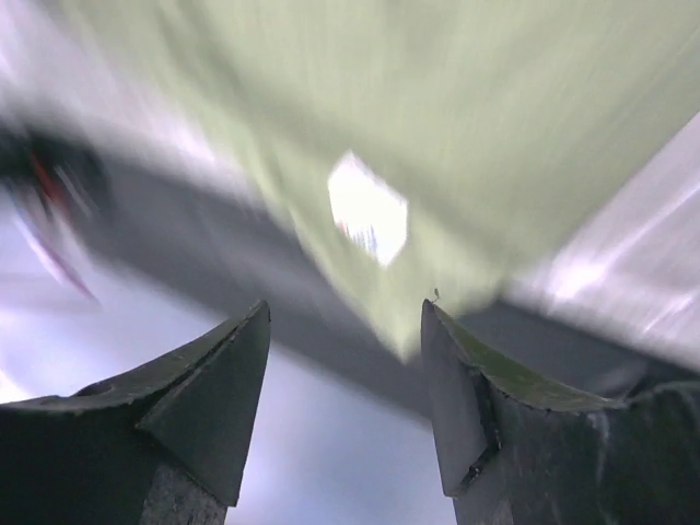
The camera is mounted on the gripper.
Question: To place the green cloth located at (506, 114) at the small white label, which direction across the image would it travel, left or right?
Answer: Left

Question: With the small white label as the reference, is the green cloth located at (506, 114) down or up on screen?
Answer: Up

